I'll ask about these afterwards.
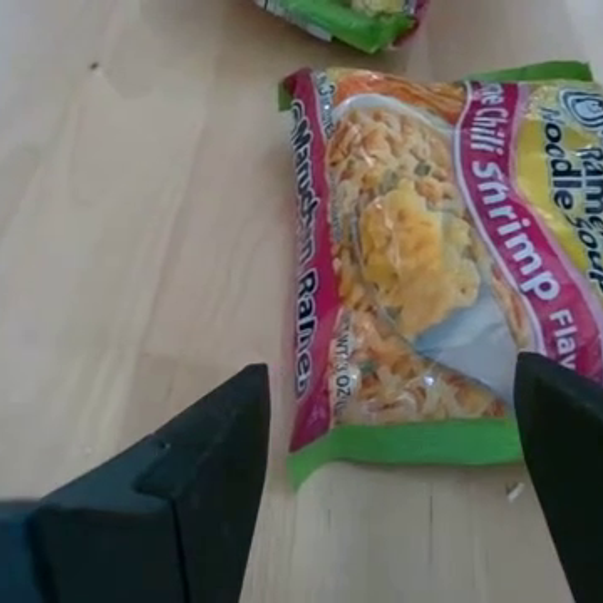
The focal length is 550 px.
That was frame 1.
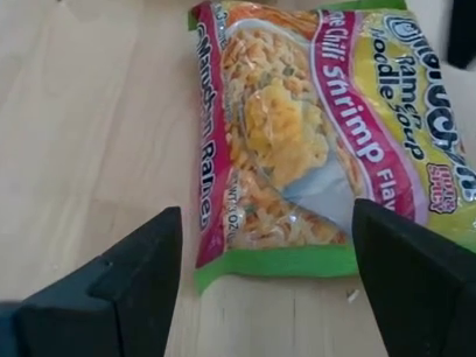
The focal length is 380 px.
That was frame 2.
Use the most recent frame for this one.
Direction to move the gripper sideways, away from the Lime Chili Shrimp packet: left.
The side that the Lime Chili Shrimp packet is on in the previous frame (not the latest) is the right.
